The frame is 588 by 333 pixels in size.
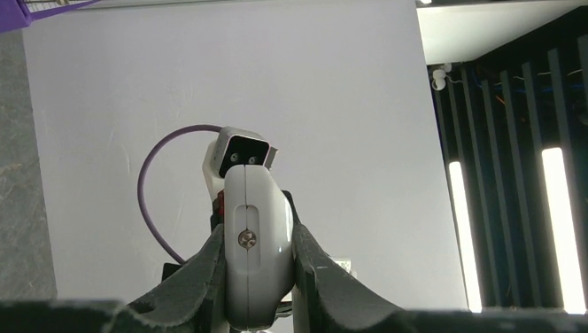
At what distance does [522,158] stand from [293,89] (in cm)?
242.1

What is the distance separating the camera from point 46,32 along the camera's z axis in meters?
0.801

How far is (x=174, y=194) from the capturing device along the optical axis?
0.834 meters

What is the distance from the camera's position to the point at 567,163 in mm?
2444

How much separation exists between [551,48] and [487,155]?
2.611 feet

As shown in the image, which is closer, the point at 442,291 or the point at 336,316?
the point at 336,316

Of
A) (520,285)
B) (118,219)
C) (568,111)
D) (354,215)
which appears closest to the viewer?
(118,219)

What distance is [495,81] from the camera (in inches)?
109.82

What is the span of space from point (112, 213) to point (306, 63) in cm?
56.7

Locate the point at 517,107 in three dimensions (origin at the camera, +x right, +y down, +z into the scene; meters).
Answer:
(1.521, -0.399, 2.716)

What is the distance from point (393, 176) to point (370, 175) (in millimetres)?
61

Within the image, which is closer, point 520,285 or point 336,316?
point 336,316

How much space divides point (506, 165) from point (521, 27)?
3.219 ft

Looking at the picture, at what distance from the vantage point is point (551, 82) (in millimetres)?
2566

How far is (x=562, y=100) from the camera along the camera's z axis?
2432mm

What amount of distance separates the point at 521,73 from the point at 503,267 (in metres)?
1.456

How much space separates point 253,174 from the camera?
111mm

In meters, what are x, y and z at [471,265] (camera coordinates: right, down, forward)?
(1.385, 0.777, 3.042)

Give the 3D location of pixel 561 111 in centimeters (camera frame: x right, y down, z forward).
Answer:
(163.8, -33.7, 245.3)

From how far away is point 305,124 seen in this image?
3.023ft

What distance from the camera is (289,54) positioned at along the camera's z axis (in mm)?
929

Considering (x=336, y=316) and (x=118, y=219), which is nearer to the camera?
(x=336, y=316)

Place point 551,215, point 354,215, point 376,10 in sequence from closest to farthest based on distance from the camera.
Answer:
point 354,215, point 376,10, point 551,215
